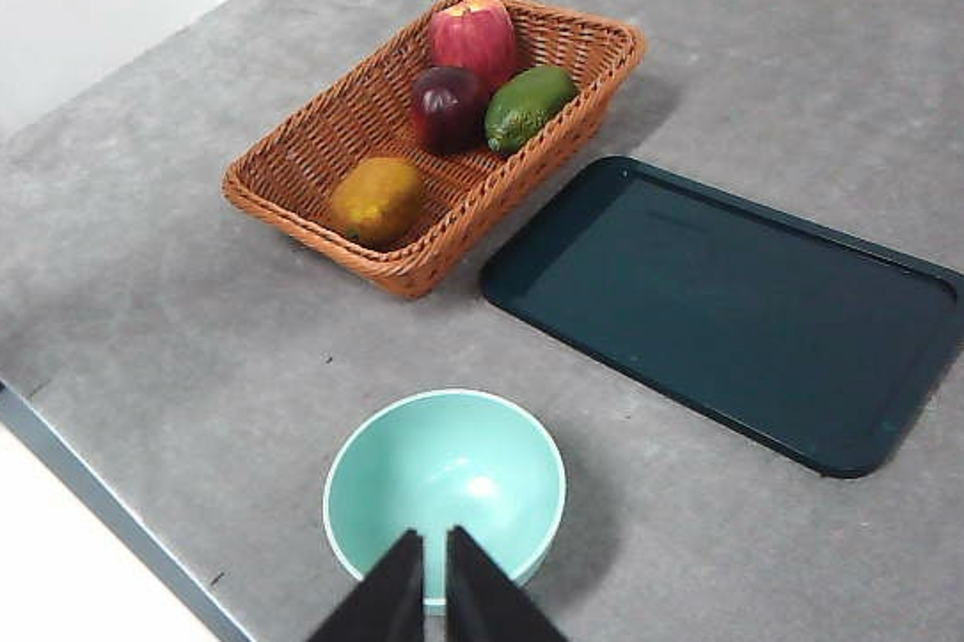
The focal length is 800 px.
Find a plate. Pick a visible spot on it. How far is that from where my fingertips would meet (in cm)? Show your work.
Where the fingertips would meet: pixel (437, 555), depth ~ 12.3 cm
Plate: pixel (728, 304), depth ~ 49.2 cm
Forward = object depth - fingertip depth = 49.2 - 12.3 = 36.9 cm
Right of the fingertips ~ 18.1 cm
Down from the fingertips ~ -6.6 cm
Distance = sqrt(forward**2 + right**2 + down**2) = sqrt(36.9**2 + 18.1**2 + (-6.6)**2) = 41.6 cm
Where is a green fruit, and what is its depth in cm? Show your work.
Position in the image: (524, 103)
Opposite edges: (486, 143), (562, 68)
Apparent size = sqrt((562 - 486)**2 + (143 - 68)**2) = 107 px
True size ~ 7.8 cm
Distance from the camera = focal length * true size / apparent size = 800 * 7.8 / 107 = 58.3 cm
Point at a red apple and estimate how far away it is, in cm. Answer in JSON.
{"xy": [471, 32], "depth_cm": 61.1}
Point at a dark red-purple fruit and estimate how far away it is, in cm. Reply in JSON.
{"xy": [451, 103], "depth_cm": 58.1}
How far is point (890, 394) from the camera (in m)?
0.433
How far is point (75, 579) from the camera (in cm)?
45.8
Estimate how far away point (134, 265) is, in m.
0.626
